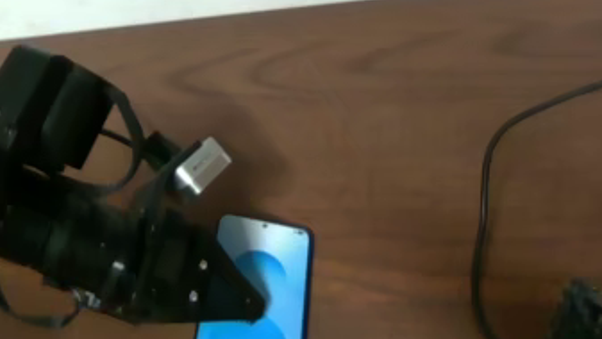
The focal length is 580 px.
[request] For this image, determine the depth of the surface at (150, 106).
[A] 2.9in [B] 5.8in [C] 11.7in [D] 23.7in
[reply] D
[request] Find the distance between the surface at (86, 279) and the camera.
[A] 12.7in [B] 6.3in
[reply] A
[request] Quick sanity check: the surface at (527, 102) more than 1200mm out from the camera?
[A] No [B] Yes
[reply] A
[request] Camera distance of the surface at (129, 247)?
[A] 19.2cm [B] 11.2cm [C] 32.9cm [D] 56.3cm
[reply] C
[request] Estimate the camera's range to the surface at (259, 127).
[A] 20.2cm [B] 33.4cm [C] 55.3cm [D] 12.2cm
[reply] C
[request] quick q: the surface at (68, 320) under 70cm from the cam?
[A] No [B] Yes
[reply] B
